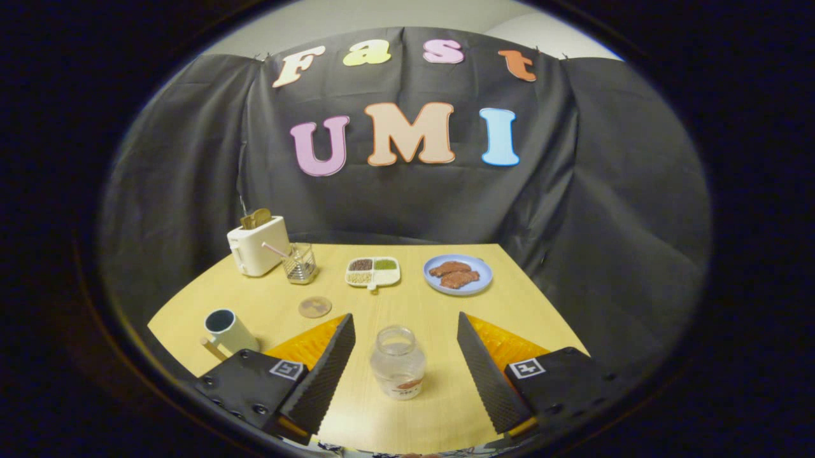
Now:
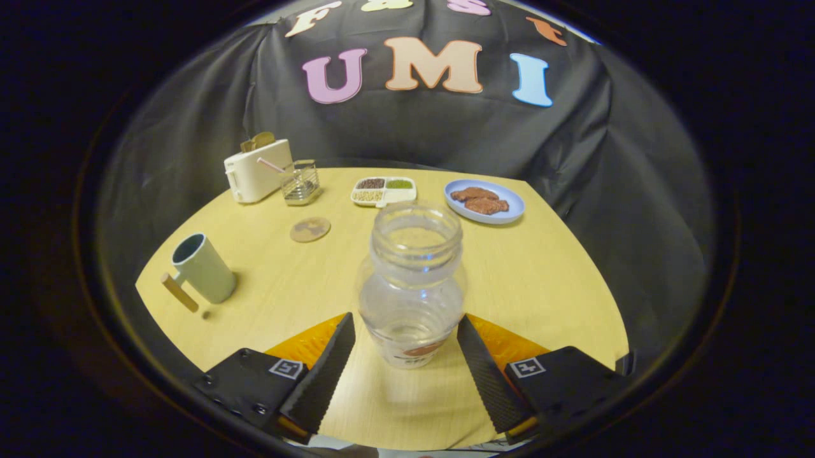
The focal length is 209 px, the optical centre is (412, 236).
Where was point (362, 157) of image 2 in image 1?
[350, 230]
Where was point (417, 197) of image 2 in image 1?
[401, 277]
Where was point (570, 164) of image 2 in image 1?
[539, 217]
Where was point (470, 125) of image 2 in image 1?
[445, 197]
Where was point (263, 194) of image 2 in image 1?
[266, 269]
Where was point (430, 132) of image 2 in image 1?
[409, 206]
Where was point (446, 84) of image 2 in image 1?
[421, 156]
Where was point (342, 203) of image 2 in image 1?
[338, 284]
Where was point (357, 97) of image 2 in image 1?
[342, 171]
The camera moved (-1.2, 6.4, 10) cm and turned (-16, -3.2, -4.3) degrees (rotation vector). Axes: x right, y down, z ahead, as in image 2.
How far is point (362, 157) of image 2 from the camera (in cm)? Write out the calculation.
Same point in image 1: (350, 230)
Lens distortion: too large to triangulate
Estimated depth ≈ 75.4 cm
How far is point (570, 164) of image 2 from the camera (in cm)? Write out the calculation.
Same point in image 1: (539, 217)
Lens distortion: too large to triangulate
Estimated depth ≈ 56.9 cm
